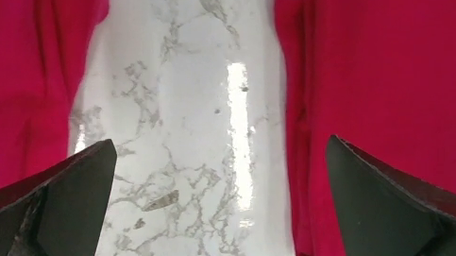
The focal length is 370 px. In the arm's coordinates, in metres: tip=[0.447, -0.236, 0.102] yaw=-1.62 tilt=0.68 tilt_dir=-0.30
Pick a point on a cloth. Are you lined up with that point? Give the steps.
Cloth: at (400, 49)
Going straight down, the gripper lands at: (192, 101)
Error right in the picture ≈ 0.127 m
Error up in the picture ≈ 0.032 m
Picture right, in the arm's axes = (cos(yaw), sin(yaw)) = (cos(-1.62), sin(-1.62)) = (-0.049, -0.999)
Picture up, in the arm's axes = (-sin(yaw), cos(yaw)) = (0.999, -0.049)
Move = error right × picture right + error up × picture up = 0.127 × (-0.049, -0.999) + 0.032 × (0.999, -0.049) = (0.026, -0.128) m
Target = tip + move = (0.447, -0.236) + (0.026, -0.128) = (0.473, -0.364) m
Distance to move = √(0.026² + (-0.128)²) = 0.131 m
Lined up (within 0.02 m)? 0.131 ≥ 0.02, so no
